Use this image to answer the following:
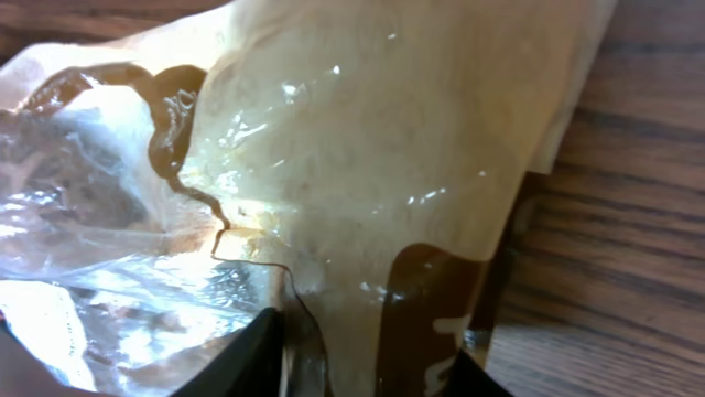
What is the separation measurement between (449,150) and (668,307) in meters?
0.057

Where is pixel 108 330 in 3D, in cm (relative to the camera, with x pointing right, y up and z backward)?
(-8.1, -4.5, -11.9)

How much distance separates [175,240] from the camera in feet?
0.316

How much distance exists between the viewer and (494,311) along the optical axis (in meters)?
0.090

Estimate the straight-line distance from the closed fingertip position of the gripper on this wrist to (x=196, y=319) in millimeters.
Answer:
45

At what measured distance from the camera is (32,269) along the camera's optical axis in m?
0.119

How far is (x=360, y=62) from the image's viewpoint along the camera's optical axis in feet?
0.232

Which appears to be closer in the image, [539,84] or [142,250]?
[539,84]

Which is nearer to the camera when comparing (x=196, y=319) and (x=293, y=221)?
(x=293, y=221)

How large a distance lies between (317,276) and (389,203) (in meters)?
0.024

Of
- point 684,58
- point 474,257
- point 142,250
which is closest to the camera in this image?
point 684,58

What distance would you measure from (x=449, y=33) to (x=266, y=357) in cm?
7.4

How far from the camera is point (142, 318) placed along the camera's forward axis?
112 millimetres

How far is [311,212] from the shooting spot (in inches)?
3.13

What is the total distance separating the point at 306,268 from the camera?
83 mm

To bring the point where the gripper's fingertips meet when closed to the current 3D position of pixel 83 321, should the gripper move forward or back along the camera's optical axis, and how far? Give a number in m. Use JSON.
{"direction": "forward", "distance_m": 0.026}

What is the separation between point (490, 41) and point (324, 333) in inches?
2.79

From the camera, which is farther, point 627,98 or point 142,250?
point 142,250

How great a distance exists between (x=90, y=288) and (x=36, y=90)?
0.204 feet

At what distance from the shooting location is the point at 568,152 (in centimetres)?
6.9

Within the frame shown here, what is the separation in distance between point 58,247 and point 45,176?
23mm

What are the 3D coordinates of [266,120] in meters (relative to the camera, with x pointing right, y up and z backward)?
(-0.018, 0.017, -0.079)

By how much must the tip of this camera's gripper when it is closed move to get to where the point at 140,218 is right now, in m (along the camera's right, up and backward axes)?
(-0.059, 0.029, -0.005)

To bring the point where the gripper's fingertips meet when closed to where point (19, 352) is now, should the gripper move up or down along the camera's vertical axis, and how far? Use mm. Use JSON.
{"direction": "down", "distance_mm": 67}

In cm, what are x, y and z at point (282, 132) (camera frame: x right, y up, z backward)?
(-1.5, 1.4, -7.8)

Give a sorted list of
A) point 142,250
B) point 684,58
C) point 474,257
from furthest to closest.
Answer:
1. point 142,250
2. point 474,257
3. point 684,58

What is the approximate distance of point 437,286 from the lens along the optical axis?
3.11 inches
